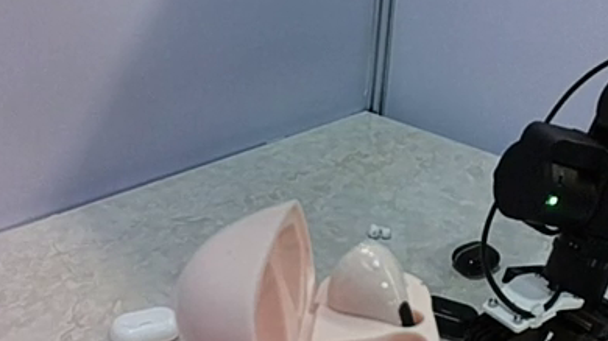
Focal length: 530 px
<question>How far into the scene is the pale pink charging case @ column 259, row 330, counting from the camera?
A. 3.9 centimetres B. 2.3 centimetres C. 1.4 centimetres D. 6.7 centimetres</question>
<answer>D.</answer>
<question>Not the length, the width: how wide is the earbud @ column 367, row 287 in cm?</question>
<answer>1.2 centimetres</answer>
